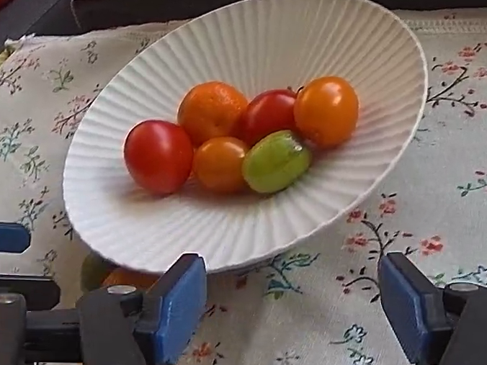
- The orange located at (210, 110) — how wide is it in reality (centimeters)? No need to be exact. Return JSON.
- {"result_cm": 3}
- In three-dimensional space, how far apart are the red tomato located at (158, 149) and the white ribbed plate located at (289, 39) (centimeters)? No need to be exact. Return JSON.
- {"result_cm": 12}
- What is the depth value of the white ribbed plate located at (289, 39) (centimeters)? No need to be exact. Return JSON.
- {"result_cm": 35}
- Set the gripper width for the red tomato located at (158, 149): how wide is it (centimeters)? No need to be exact. Return JSON.
- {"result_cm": 4}
